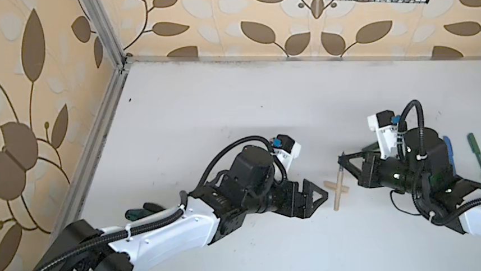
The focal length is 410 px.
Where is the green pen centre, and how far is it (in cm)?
(471, 138), 104.6 cm
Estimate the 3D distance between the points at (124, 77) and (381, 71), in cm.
74.8
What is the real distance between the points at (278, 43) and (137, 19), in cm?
40.3
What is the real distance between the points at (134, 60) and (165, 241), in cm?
85.4
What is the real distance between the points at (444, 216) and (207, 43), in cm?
82.9
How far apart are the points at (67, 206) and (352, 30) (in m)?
0.866
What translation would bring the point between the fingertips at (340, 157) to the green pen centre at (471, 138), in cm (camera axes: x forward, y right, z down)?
19.4, 35.5, -2.2
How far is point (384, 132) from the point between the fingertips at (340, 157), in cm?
11.4
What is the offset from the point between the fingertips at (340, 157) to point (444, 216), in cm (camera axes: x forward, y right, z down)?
-20.5, 13.9, 6.6
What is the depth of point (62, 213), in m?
0.982
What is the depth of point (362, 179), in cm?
75.6
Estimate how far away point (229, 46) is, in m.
1.230
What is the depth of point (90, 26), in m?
1.126
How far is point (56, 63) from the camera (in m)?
0.969
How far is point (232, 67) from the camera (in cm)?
121.7
